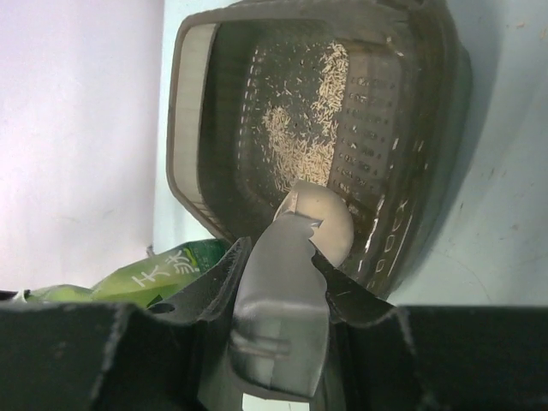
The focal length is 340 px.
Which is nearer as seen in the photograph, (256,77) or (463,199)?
(463,199)

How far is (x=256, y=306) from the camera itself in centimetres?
8.4

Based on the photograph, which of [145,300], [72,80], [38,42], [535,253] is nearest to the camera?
[535,253]

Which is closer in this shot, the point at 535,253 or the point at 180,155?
the point at 535,253

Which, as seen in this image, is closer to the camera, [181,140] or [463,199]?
[463,199]

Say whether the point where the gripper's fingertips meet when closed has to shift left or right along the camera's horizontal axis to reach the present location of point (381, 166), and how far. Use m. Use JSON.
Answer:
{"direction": "right", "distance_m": 0.062}

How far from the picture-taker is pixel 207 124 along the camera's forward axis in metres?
0.466

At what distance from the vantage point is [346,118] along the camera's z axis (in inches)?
8.87

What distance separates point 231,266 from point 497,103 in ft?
0.683

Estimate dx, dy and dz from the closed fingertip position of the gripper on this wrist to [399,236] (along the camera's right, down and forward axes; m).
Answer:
(0.075, 0.001, 0.053)

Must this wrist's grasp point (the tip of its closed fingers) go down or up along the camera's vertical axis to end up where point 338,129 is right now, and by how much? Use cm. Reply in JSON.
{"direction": "up", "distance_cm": 7.2}

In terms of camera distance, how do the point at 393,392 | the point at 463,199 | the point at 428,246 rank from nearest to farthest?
the point at 393,392 < the point at 463,199 < the point at 428,246

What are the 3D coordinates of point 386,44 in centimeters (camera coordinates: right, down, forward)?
(5.9, -8.8, 18.0)

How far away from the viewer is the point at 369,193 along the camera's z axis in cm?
20.9

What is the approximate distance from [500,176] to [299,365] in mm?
201

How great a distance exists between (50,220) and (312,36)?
0.859m

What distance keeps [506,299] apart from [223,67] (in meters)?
0.400

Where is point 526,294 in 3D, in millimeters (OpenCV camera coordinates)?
(154, 54, 205)

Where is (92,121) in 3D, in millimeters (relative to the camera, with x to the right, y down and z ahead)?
(-475, -222, 851)

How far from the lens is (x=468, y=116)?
0.753 feet

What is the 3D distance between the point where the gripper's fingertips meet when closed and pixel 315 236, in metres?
0.030

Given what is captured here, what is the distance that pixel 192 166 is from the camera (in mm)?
468

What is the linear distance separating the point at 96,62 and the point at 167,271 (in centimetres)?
72.5

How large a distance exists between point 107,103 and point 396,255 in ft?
2.881

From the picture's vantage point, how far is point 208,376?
0.062 m

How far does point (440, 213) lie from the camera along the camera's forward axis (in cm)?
24.9

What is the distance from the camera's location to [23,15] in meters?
0.715
